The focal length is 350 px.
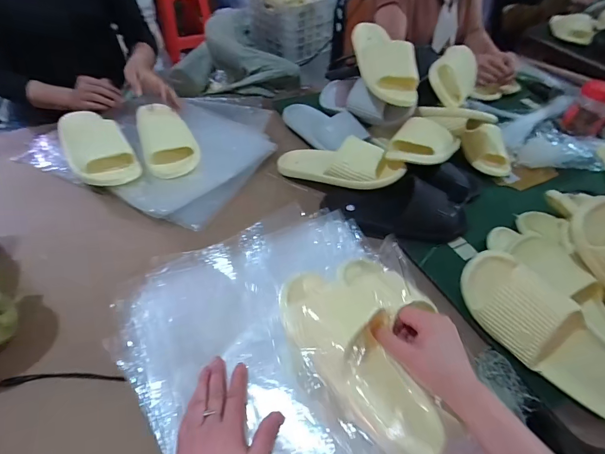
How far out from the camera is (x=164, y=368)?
1.487ft

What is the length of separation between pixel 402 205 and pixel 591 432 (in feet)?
1.38

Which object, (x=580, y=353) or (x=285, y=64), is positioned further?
(x=285, y=64)

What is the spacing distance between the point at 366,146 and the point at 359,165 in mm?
54

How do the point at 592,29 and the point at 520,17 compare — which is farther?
the point at 520,17

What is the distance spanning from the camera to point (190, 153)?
2.427 ft

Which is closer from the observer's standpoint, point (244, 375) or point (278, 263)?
point (244, 375)

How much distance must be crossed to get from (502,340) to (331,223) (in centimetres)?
30.3

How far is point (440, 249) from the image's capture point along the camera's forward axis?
0.63 metres

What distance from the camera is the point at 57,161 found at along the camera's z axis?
730 mm

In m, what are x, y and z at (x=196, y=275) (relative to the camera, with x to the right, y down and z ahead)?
(-0.146, 0.068, 0.498)

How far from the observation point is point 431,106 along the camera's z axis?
781 mm

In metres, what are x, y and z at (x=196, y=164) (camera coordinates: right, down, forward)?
(-0.218, -0.129, 0.744)

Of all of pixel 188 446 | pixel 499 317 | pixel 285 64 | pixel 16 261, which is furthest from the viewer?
pixel 285 64

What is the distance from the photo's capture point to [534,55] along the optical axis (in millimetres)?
1361

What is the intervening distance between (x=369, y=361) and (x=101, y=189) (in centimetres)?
59.0

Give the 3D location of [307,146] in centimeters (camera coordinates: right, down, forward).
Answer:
(1.3, -19.4, 85.6)

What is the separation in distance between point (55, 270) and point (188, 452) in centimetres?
35.3

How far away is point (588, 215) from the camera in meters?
0.45

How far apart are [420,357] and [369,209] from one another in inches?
14.32

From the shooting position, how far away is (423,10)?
1127 millimetres

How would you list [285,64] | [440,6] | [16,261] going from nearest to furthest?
[16,261], [285,64], [440,6]

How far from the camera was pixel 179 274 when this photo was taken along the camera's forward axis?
0.49 metres
